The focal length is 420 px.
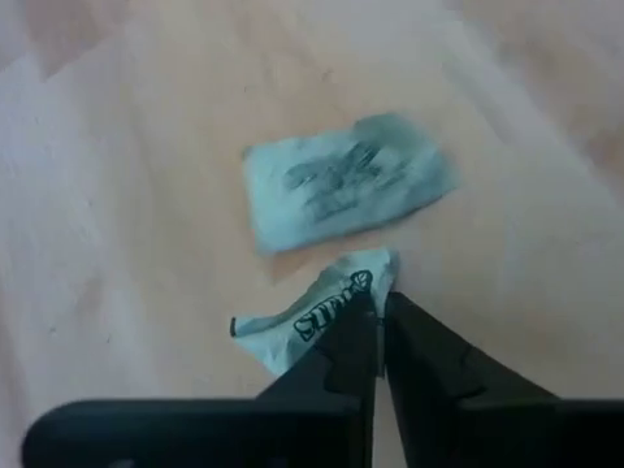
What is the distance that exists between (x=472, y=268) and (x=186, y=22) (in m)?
0.129

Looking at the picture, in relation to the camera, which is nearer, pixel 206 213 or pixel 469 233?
pixel 469 233

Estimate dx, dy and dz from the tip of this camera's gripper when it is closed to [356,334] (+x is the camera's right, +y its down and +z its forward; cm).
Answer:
(-0.9, -0.1, -2.9)

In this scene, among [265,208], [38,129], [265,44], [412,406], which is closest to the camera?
[412,406]

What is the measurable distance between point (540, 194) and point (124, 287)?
12.2 centimetres

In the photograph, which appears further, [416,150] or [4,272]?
[4,272]

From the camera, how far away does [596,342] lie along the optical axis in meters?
0.092

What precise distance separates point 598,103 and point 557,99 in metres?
0.010

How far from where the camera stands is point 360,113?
4.88 inches

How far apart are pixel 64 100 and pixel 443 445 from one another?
0.557ft

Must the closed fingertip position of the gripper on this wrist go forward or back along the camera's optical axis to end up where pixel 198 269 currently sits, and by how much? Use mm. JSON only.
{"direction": "forward", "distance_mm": 19}

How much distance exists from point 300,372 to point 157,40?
13.8 centimetres

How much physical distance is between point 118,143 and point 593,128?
14.5 cm

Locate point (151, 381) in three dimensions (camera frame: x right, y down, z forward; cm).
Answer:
(-4.5, 4.2, 12.2)

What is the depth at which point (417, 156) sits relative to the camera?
0.112 m

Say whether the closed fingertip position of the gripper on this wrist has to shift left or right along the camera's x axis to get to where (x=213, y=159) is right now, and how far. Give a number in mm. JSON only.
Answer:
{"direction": "left", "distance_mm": 49}

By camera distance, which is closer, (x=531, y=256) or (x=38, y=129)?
(x=531, y=256)

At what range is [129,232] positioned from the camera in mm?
138

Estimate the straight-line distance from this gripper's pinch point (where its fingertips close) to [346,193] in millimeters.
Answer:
33

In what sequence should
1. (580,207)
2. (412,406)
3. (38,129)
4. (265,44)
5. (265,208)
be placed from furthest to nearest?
(38,129)
(265,44)
(265,208)
(580,207)
(412,406)

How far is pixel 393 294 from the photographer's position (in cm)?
10.3

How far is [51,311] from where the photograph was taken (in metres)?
0.139

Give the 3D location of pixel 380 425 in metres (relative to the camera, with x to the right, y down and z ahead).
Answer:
(0.017, 0.047, 0.102)

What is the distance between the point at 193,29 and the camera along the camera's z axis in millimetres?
152

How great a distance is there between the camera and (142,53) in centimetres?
15.6

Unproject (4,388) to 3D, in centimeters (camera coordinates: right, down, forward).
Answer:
(-9.6, 4.8, 13.7)

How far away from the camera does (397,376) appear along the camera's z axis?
0.285 feet
